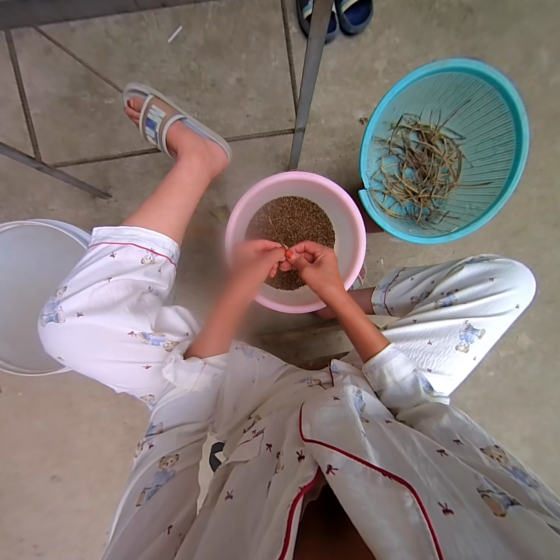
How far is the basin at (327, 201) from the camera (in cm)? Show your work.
Edges: (294, 170), (294, 314)
True span ~ 31.8 cm
Apparent span = 314 - 170 = 144 px
Focal length ~ 240 px
Depth = focal length * true span / apparent span = 240 * 31.8 / 144 = 53.0 cm
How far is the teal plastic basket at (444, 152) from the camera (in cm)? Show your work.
Edges: (443, 59), (443, 243)
True span ~ 41.2 cm
Apparent span = 243 - 59 = 184 px
Depth = focal length * true span / apparent span = 240 * 41.2 / 184 = 53.7 cm
